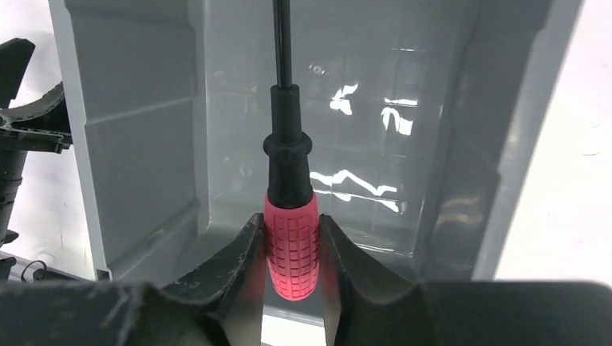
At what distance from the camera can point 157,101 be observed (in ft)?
0.998

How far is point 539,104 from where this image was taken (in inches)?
6.75

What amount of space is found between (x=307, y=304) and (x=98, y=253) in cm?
20.4

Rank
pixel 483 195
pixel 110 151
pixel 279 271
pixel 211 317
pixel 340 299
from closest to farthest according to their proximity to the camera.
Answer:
1. pixel 211 317
2. pixel 340 299
3. pixel 279 271
4. pixel 483 195
5. pixel 110 151

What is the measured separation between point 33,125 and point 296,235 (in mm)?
286

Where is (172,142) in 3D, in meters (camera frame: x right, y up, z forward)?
(-0.133, 0.031, 0.339)

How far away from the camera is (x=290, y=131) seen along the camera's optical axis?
0.120 m

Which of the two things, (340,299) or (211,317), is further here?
(340,299)

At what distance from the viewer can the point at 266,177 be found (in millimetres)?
398

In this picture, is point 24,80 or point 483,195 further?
point 24,80

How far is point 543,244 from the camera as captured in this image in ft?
1.175

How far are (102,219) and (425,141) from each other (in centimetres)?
29.7

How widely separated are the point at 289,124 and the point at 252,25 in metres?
0.267

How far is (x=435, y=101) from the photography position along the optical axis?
0.334 metres

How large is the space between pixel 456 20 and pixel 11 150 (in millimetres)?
414

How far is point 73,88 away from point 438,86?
300 mm

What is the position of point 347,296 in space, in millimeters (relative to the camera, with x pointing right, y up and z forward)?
(8, -25, 69)

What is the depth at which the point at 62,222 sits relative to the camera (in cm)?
49.4

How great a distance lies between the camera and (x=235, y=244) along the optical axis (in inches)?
4.11

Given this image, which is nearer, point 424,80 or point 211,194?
point 424,80

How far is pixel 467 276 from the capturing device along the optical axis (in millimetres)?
221

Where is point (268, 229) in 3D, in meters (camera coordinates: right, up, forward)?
(-0.015, -0.022, 0.136)

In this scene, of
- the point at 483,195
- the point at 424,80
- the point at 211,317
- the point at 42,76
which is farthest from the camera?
the point at 42,76
